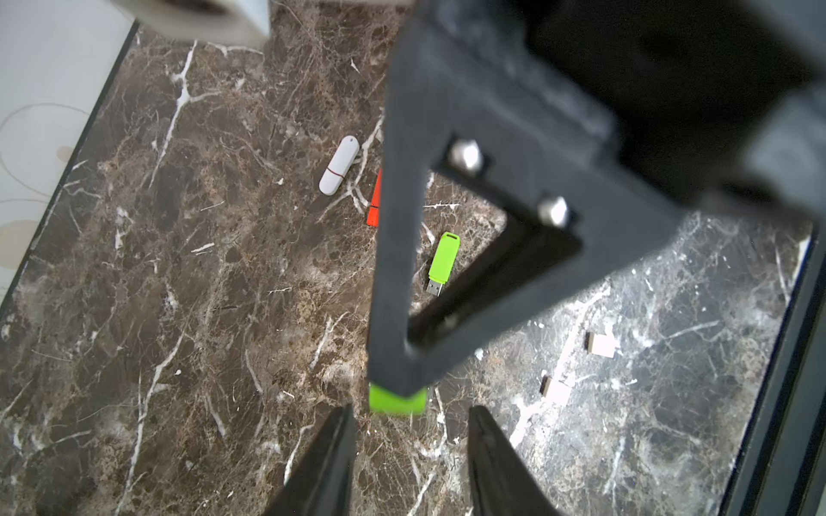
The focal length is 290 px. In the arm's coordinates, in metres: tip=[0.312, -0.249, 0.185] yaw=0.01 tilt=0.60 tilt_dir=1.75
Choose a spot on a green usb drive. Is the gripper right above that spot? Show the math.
Green usb drive: at (448, 242)
Spot straight below the gripper: (432, 340)
Error right in the picture ≈ 0.018 m
Error up in the picture ≈ 0.084 m
Picture right, in the arm's axes = (cos(yaw), sin(yaw)) = (cos(0.01), sin(0.01)) = (1.000, 0.010)
Picture up, in the arm's axes = (-sin(yaw), cos(yaw)) = (-0.010, 1.000)
Move = error right × picture right + error up × picture up = 0.018 × (1.000, 0.010) + 0.084 × (-0.010, 1.000) = (0.017, 0.084) m
New position = tip + move = (0.312, -0.249) + (0.017, 0.084) = (0.329, -0.165) m
Distance to move = √(0.017² + 0.084²) = 0.086 m
Lined up (within 0.02 m)? 0.086 ≥ 0.02, so no
